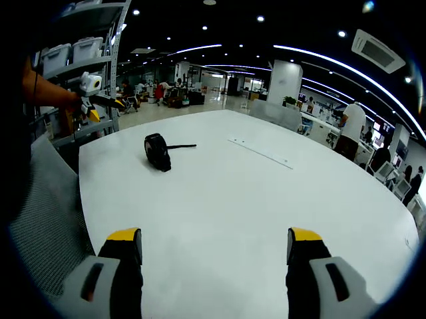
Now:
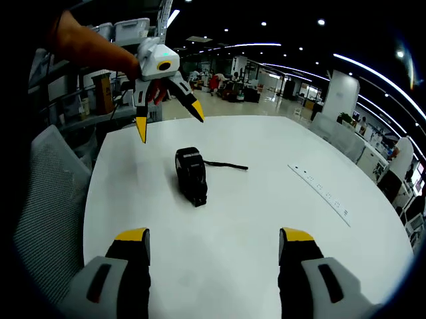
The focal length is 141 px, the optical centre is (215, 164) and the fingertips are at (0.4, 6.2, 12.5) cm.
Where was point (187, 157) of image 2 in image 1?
[154, 138]
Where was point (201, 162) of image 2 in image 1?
[164, 142]
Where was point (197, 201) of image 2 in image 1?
[165, 168]
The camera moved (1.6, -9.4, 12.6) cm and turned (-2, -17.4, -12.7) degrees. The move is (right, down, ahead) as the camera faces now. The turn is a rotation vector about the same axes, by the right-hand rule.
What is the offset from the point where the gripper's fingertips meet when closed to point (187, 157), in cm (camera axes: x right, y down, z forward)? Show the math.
Same point in image 1: (154, 138)
Lens distortion: too large to triangulate
Estimated depth ~ 25.0 cm
Right of the camera = (x - centre x) * depth / focal length = (187 - 215) * 25.0 / 141 = -5.0 cm
Down from the camera = (y - centre y) * depth / focal length = (157 - 164) * 25.0 / 141 = -1.2 cm
Offset = (right, down, depth) - fingertips = (-5.0, -1.2, 25.0) - (0.4, 6.2, 12.5) = (-5.4, -7.4, 12.5) cm
If I closed now, would that point be between the fingertips? no
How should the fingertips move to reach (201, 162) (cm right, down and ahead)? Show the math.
Same point in image 1: (164, 142)
Lens distortion: too large to triangulate
Estimated depth ~ 25.3 cm
Right of the camera = (x - centre x) * depth / focal length = (201 - 215) * 25.3 / 141 = -2.5 cm
Down from the camera = (y - centre y) * depth / focal length = (162 - 164) * 25.3 / 141 = -0.4 cm
Offset = (right, down, depth) - fingertips = (-2.5, -0.4, 25.3) - (0.4, 6.2, 12.5) = (-2.9, -6.6, 12.8) cm
If I closed now, would that point be between the fingertips? no
